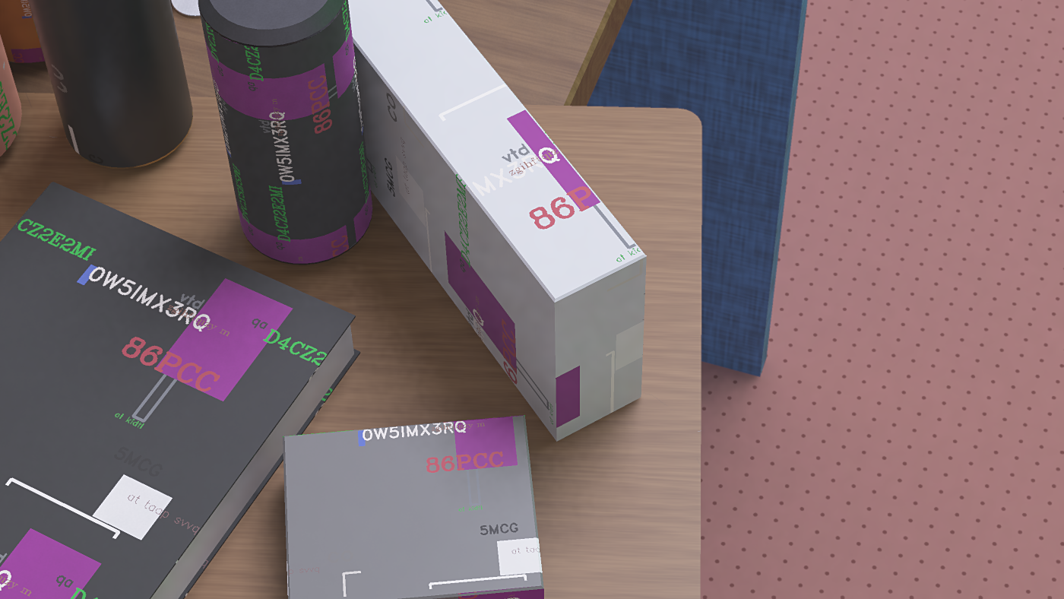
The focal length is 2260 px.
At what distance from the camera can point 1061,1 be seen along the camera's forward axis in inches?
82.78

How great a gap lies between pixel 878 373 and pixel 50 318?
1.110 m

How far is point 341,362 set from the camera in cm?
86.0

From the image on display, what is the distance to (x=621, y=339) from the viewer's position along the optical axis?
2.674 ft

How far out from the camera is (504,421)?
816 millimetres

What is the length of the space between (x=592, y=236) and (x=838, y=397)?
1.084 metres

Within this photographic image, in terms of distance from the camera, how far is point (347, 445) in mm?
812

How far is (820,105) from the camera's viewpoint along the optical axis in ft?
6.666

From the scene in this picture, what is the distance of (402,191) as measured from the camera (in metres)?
0.877

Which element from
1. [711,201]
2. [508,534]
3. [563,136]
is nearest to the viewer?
[508,534]

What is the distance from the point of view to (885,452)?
1.811 metres

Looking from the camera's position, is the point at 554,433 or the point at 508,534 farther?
the point at 554,433

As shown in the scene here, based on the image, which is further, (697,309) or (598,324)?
(697,309)

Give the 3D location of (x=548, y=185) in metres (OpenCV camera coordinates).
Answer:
(0.006, -0.041, 0.803)

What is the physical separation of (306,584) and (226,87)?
182mm

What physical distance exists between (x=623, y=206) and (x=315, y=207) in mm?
128

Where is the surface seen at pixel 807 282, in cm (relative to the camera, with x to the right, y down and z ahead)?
(23.4, -1.4, 191.4)
